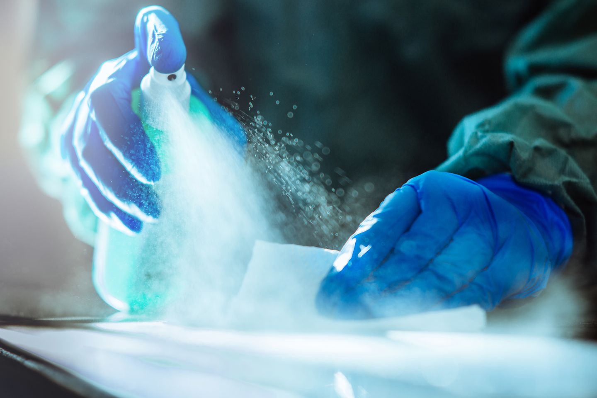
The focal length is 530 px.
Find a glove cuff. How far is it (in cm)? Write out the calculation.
Pixel: (537, 214)
Edge pixels: (496, 174), (571, 254)
Size in the image = √((571 - 496)² + (254 - 174)²) = 110 px
Real size ≈ 8.3 cm
Distance from the camera = focal length × real size / size in the image = 530 × 8.3 / 110 = 40.0 cm
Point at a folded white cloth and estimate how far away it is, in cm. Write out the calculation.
Pixel: (299, 286)
Edge pixels: (242, 282), (482, 327)
Size in the image = √((482 - 242)² + (327 - 282)²) = 244 px
Real size ≈ 15.6 cm
Distance from the camera = focal length × real size / size in the image = 530 × 15.6 / 244 = 33.9 cm
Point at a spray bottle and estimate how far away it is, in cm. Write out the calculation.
Pixel: (142, 251)
Edge pixels: (127, 310), (168, 74)
Size in the image = √((168 - 127)² + (310 - 74)²) = 240 px
Real size ≈ 18.4 cm
Distance from the camera = focal length × real size / size in the image = 530 × 18.4 / 240 = 40.6 cm
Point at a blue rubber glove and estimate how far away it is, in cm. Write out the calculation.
Pixel: (447, 248)
Edge pixels: (321, 282), (567, 218)
Size in the image = √((567 - 321)² + (282 - 218)²) = 254 px
Real size ≈ 16.9 cm
Distance from the camera = focal length × real size / size in the image = 530 × 16.9 / 254 = 35.3 cm
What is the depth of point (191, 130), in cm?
39.6
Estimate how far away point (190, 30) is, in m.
0.516
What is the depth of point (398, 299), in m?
0.346
